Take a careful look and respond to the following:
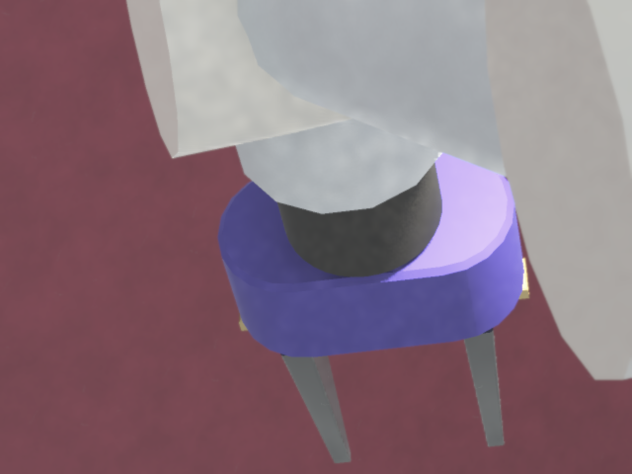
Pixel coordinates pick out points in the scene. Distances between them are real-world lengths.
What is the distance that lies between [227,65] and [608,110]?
26.7 cm

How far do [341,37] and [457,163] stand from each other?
226 millimetres

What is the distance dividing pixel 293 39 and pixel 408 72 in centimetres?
7.8

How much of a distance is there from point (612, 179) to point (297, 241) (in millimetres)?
372

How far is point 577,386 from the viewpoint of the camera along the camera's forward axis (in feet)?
10.664

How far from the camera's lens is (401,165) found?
0.736 metres

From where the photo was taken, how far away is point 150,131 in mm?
2860

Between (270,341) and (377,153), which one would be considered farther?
(270,341)

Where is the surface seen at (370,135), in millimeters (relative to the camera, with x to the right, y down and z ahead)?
(16, -29, 719)

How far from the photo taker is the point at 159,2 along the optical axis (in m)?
0.658

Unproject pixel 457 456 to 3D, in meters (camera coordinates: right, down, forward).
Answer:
(0.181, 0.281, 3.198)

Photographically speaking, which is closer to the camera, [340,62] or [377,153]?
[340,62]

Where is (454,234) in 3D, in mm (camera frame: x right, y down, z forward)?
(44, -1, 793)

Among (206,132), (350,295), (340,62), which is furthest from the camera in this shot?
(350,295)

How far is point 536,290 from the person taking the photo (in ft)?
10.414

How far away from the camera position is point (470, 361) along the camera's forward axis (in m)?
0.848

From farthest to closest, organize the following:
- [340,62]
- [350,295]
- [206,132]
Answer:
[350,295] → [206,132] → [340,62]

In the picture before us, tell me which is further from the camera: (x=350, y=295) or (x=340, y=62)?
(x=350, y=295)

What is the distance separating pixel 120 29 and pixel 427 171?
2.082 m

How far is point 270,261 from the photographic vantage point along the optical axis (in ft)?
2.619

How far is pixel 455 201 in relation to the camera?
2.627ft

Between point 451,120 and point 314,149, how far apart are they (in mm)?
182

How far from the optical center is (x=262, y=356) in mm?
3020
